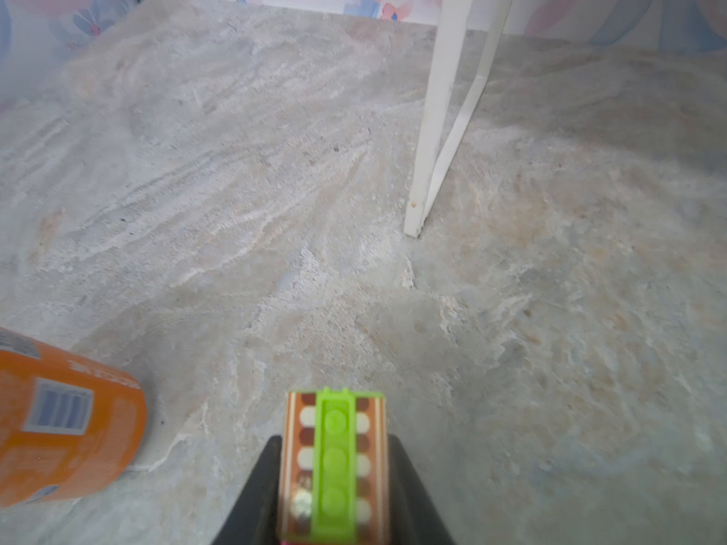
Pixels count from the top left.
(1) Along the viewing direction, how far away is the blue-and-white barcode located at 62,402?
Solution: around 0.135 m
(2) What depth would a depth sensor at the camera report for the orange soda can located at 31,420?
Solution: around 0.121 m
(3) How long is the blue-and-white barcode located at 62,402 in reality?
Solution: around 0.026 m
